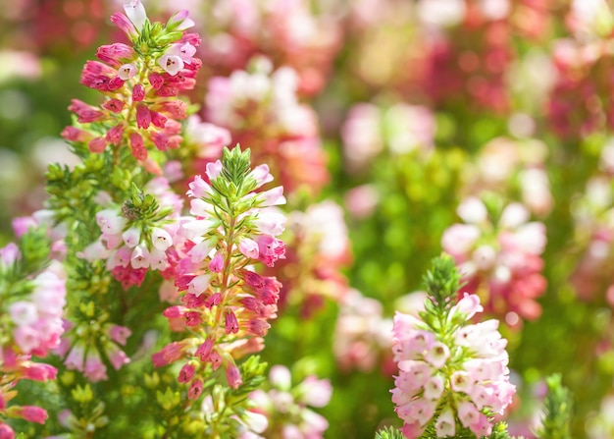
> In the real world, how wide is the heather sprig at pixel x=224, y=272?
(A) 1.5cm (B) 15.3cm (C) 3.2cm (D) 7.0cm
C
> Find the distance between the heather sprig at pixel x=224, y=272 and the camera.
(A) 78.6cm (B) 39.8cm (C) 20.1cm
B
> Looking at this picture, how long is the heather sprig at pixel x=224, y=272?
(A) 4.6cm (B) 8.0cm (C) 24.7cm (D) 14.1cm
B
